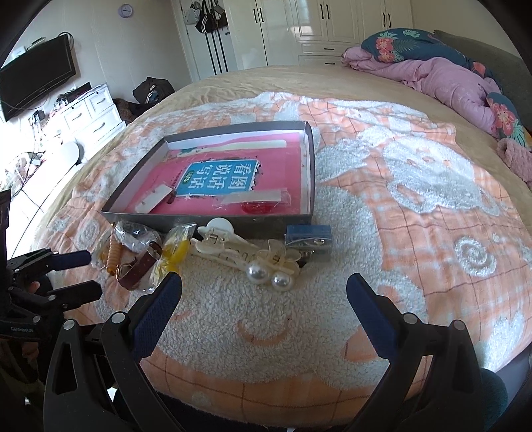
<question>How far from the small blue box seen at (309, 234) is the blanket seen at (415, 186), in metres? Return JSON.</question>
<answer>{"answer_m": 0.199}</answer>
<question>Measure the width of the small blue box from the image. (in metres) Return JSON.</question>
<answer>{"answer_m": 0.043}</answer>
<question>If I'm looking through this camera, how far away is the small blue box, in metres? Return JSON.</question>
<answer>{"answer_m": 0.180}</answer>
<question>What is the distance between the camera and the blanket, in metres? Return JSON.</question>
<answer>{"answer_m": 0.235}</answer>
